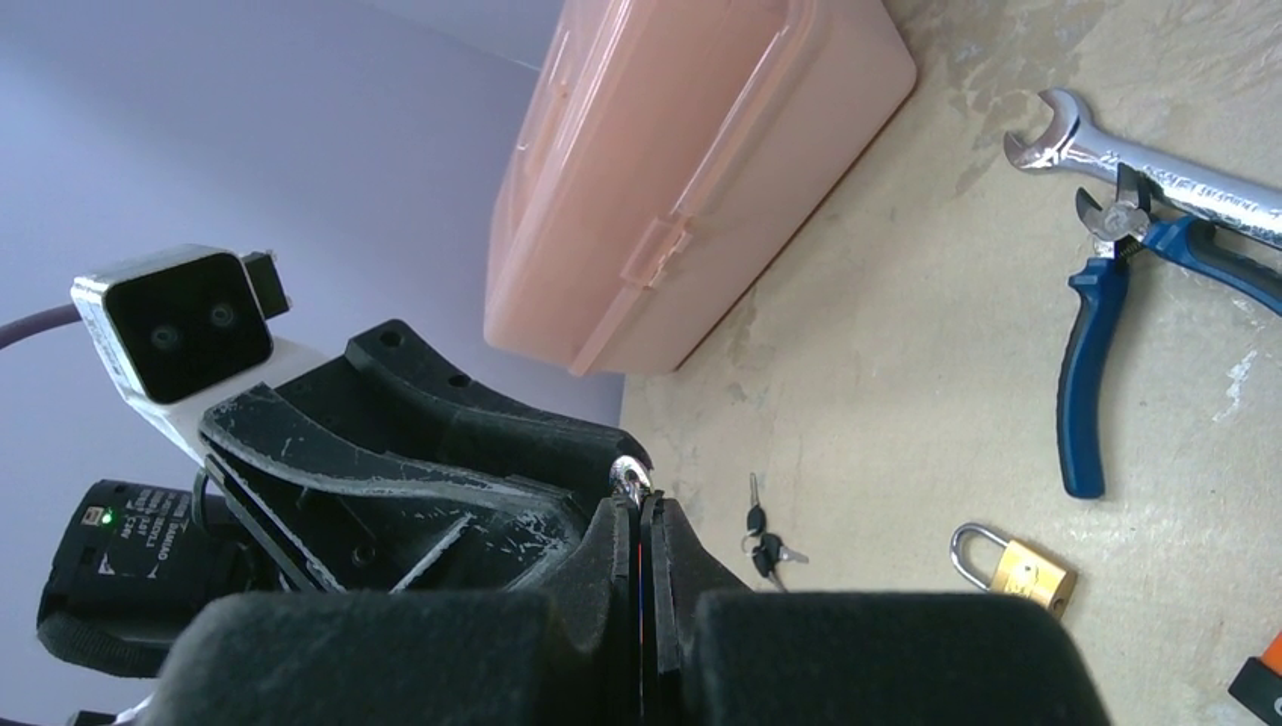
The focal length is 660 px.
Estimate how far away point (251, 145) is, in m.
0.76
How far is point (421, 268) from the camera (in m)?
0.81
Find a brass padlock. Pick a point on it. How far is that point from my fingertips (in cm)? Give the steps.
Where the fingertips would meet: pixel (644, 488), depth ≈ 14.8 cm
Brass padlock: pixel (1030, 575), depth ≈ 31.3 cm
Ahead = object depth − fingertip depth = 31.3 − 14.8 = 16.5 cm
Right of the fingertips ≈ 18.3 cm
Down from the fingertips ≈ 7.2 cm
Straight-line distance = √(ahead² + right² + down²) = √(16.5² + 18.3² + 7.2²) = 25.7 cm
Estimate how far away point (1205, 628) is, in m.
0.26
